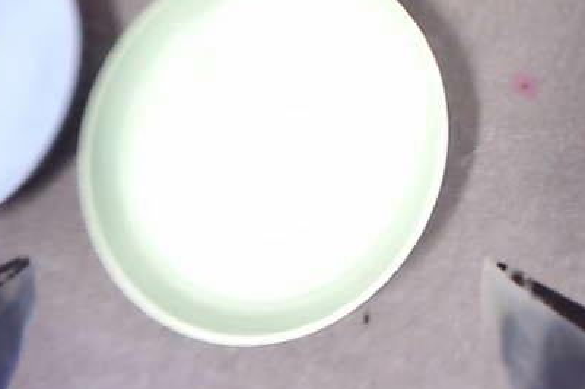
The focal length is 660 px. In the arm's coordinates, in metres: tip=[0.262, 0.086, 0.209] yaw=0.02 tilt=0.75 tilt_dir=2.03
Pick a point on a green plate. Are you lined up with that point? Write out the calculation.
Green plate: pixel (264, 152)
Going straight down, the gripper lands at: (422, 317)
Offset right in the image ≈ -0.077 m
Offset up in the image ≈ 0.087 m
Image right, in the arm's axes = (cos(yaw), sin(yaw)) = (cos(0.02), sin(0.02)) = (1.000, 0.020)
Image up, in the arm's axes = (-sin(yaw), cos(yaw)) = (-0.020, 1.000)
Move = offset right × image right + offset up × image up = -0.077 × (1.000, 0.020) + 0.087 × (-0.020, 1.000) = (-0.079, 0.085) m
New position = tip + move = (0.262, 0.086) + (-0.079, 0.085) = (0.183, 0.171) m
Distance to move = √((-0.079)² + 0.085²) = 0.116 m
Lined up (within 0.02 m)? 0.116 ≥ 0.02, so no
